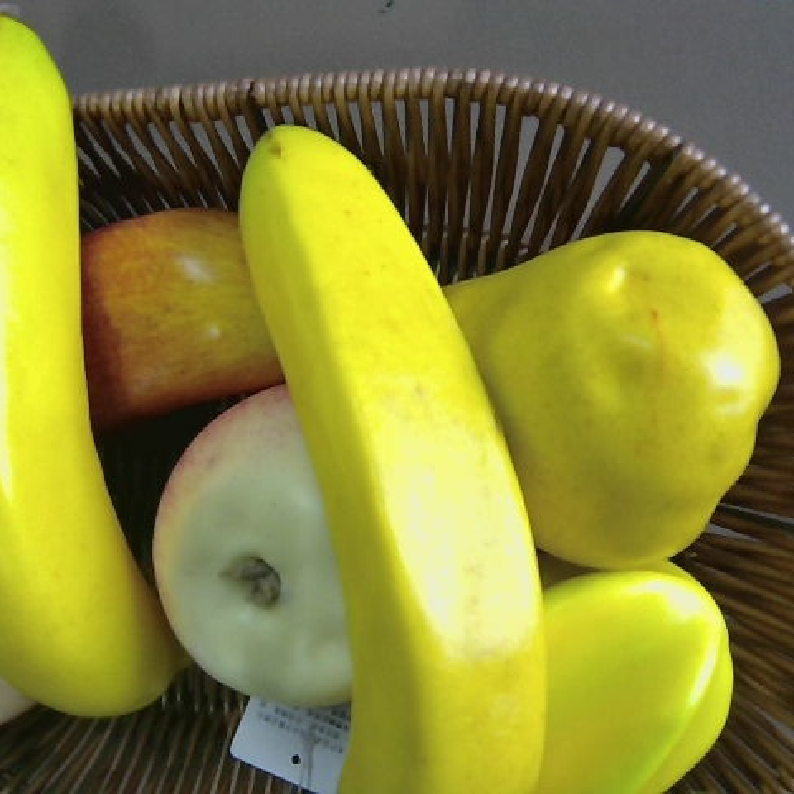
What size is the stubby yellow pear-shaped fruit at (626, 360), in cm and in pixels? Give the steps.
Actual size ≈ 6.9 cm
Edges: (583, 240), (692, 540)
Size in the image = √((692 − 583)² + (540 − 240)²) = 319 px
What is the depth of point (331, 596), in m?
0.169
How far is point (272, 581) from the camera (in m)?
0.174
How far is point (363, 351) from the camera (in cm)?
15.0
